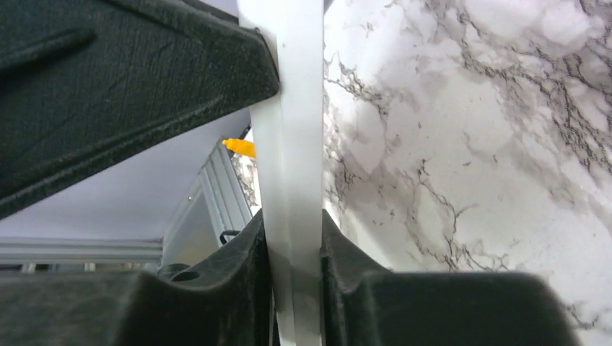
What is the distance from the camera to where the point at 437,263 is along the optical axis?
243 millimetres

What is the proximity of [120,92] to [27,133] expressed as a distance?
0.020 metres

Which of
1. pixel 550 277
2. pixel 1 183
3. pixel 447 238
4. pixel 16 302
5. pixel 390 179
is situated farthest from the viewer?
pixel 390 179

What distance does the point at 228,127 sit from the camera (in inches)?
20.90

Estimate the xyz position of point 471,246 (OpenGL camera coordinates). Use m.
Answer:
(0.120, -0.052, -0.227)

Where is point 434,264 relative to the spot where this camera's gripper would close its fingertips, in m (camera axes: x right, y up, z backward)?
(0.105, -0.051, -0.095)

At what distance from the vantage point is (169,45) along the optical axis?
0.060 metres

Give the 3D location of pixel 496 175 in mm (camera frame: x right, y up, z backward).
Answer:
(136, 0, -224)

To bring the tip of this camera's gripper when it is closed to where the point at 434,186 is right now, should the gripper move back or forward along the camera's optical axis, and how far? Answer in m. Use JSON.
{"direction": "forward", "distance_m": 0.106}

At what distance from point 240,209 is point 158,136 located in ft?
1.324

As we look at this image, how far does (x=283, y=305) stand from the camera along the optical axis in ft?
0.360

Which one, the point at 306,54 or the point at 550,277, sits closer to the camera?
the point at 306,54

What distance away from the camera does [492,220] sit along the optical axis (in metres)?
0.220

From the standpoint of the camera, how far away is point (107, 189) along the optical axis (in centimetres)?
51.3

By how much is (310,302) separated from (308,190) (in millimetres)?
45

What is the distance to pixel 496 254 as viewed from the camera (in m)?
0.215

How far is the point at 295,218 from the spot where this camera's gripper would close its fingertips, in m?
0.058

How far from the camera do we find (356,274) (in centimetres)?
7.2

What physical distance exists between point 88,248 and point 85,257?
0.057 ft

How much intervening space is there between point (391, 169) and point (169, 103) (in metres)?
0.246

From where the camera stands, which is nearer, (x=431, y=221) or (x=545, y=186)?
(x=545, y=186)

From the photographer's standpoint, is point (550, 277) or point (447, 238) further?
point (447, 238)

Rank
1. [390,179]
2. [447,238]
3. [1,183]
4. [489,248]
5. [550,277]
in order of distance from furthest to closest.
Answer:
[390,179], [447,238], [489,248], [550,277], [1,183]

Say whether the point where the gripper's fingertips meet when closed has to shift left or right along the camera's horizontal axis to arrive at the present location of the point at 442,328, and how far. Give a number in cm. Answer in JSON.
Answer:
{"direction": "right", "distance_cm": 1.8}

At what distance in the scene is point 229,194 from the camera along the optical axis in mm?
491

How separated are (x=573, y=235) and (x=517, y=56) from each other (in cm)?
13.0

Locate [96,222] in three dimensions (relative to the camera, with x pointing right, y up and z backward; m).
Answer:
(-0.377, -0.084, -0.553)
